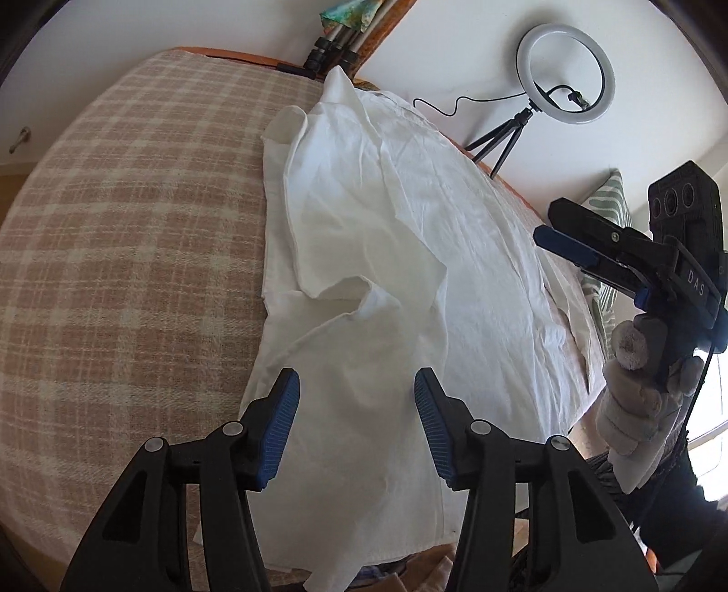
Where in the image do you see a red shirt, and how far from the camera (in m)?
Not visible
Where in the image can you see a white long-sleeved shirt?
(x=410, y=255)
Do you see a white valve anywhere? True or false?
False
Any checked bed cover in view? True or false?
True
